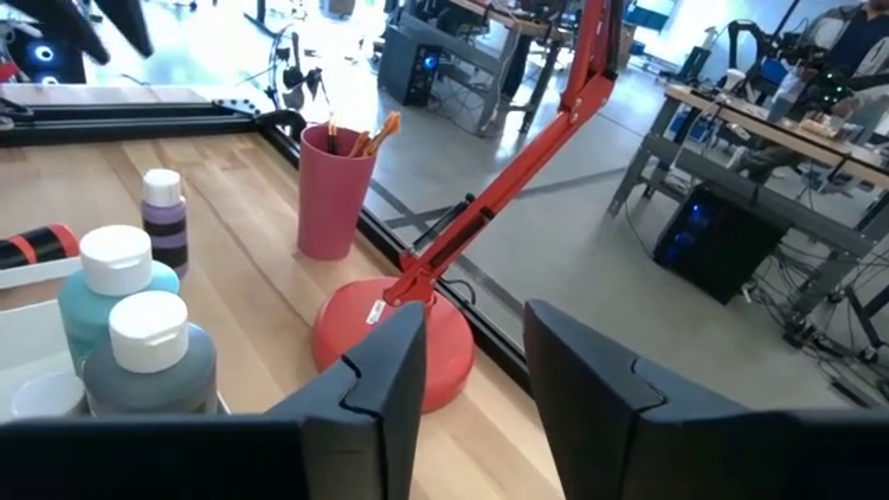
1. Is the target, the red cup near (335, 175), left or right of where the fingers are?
left
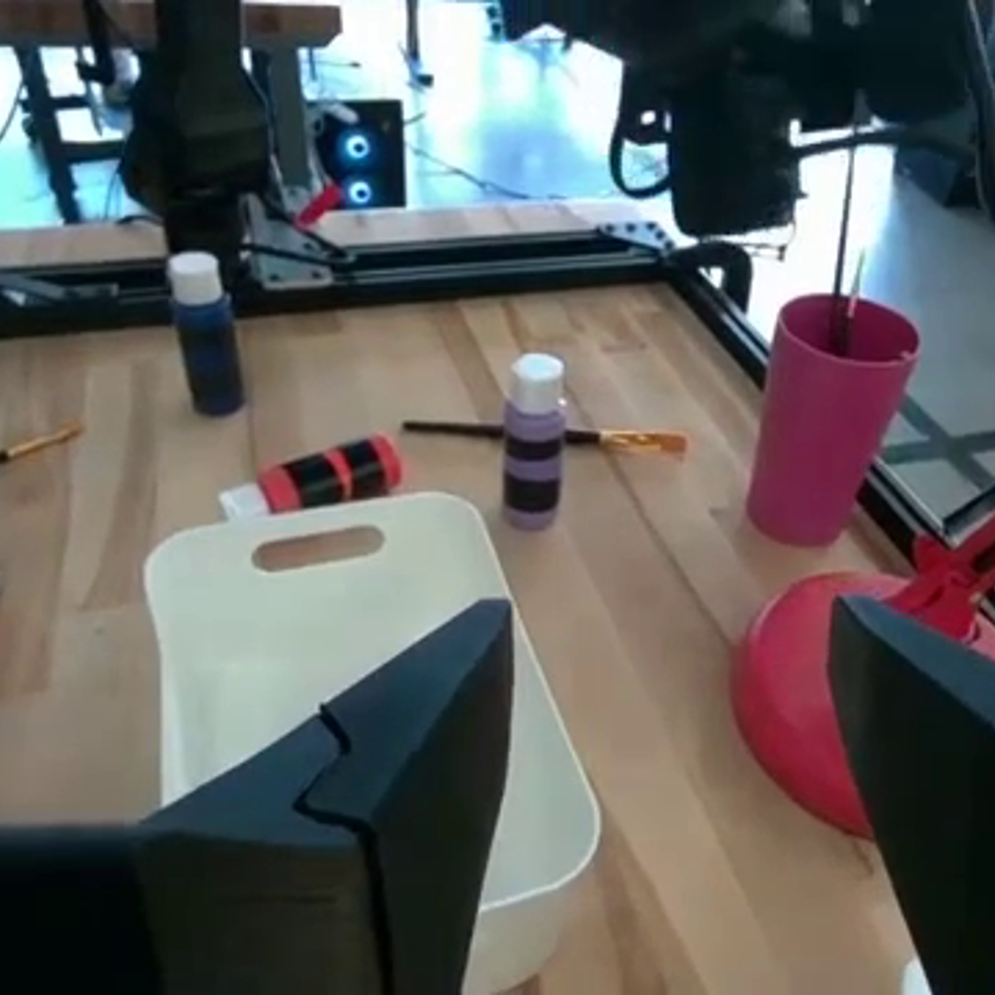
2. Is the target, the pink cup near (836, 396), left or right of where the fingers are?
right
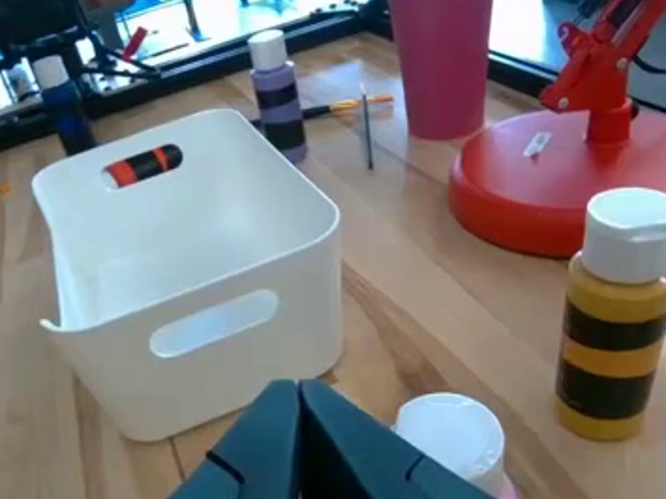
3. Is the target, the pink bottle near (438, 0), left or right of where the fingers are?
right
